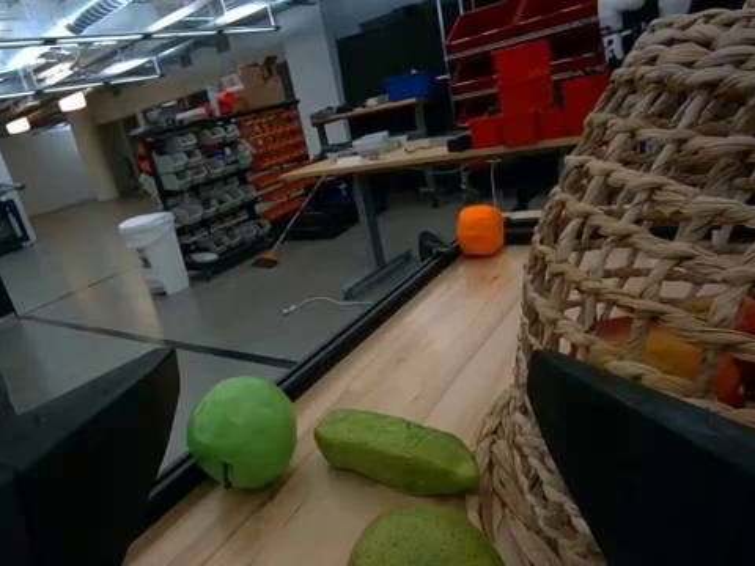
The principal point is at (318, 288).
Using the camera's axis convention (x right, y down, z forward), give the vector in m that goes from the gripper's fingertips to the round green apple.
(-0.063, 0.076, 0.248)
